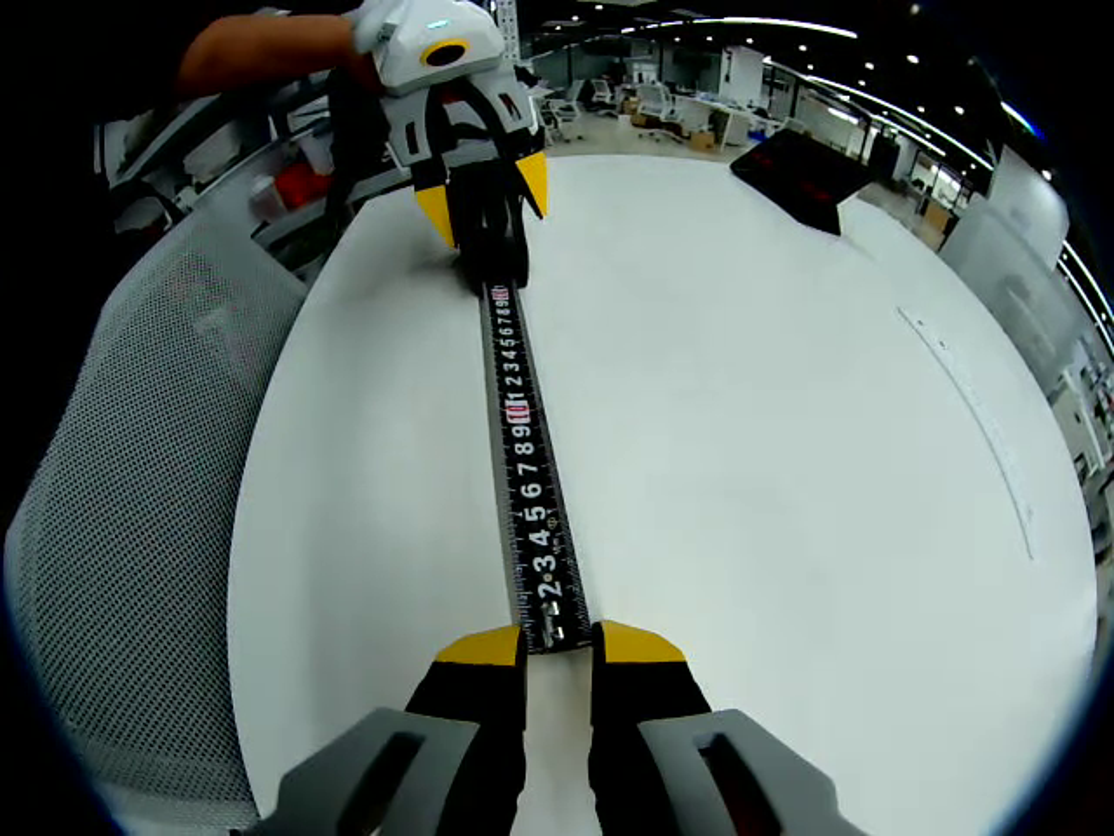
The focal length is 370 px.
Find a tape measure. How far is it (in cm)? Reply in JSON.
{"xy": [554, 622], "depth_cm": 11.5}
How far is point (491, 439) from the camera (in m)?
0.168
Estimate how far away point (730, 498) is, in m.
0.148
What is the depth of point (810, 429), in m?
0.164
